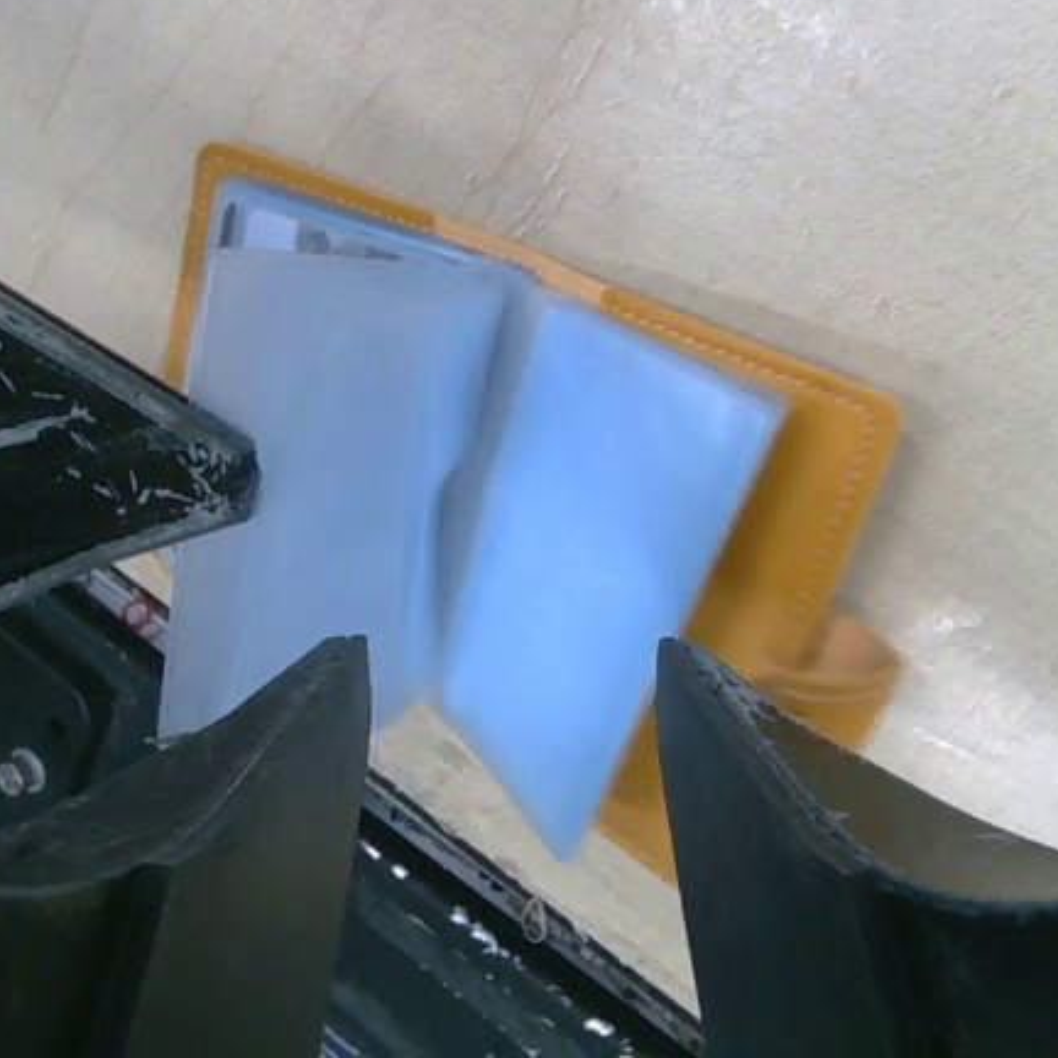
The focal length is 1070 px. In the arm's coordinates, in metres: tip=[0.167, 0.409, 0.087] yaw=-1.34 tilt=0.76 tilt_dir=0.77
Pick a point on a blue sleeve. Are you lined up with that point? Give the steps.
Blue sleeve: pixel (579, 571)
Going straight down, the gripper lands at: (630, 586)
Offset right in the picture ≈ -0.011 m
Offset up in the picture ≈ 0.002 m
Picture right, in the arm's axes = (cos(yaw), sin(yaw)) = (cos(-1.34), sin(-1.34)) = (0.229, -0.973)
Picture up, in the arm's axes = (-sin(yaw), cos(yaw)) = (0.973, 0.229)
Move = offset right × picture right + offset up × picture up = -0.011 × (0.229, -0.973) + 0.002 × (0.973, 0.229) = (-0.001, 0.011) m
Target = tip + move = (0.167, 0.409) + (-0.001, 0.011) = (0.166, 0.420) m
Length of the move = √((-0.001)² + 0.011²) = 0.011 m
Lined up (within 0.02 m)? 0.011 < 0.02, so yes
